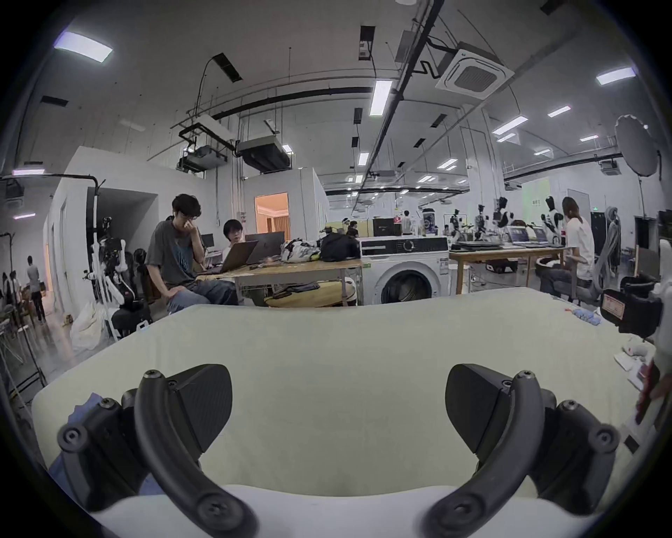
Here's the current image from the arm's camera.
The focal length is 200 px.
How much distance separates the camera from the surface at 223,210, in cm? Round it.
Around 515 centimeters.
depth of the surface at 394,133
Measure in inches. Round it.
Around 271 inches.
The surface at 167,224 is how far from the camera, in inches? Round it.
Around 44 inches.
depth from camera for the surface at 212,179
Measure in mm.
Around 4922 millimeters.
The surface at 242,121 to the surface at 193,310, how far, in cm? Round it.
Around 659 centimeters.
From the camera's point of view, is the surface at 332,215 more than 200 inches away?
Yes.
